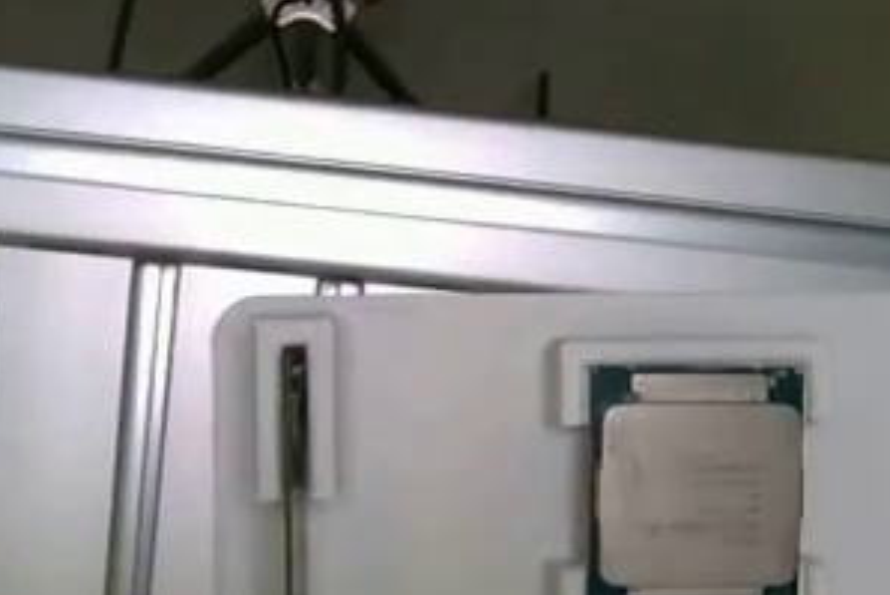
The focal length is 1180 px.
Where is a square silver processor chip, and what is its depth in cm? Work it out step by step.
Pixel: (700, 479)
Endpoints: (598, 497), (801, 497)
Size in pixels = 801 - 598 = 203 px
True size: about 4.2 cm
Distance from the camera = focal length * true size / size in pixels = 1180 * 4.2 / 203 = 24.4 cm
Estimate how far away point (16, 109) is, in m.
0.247
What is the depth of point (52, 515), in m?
0.251
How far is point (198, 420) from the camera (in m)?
0.252
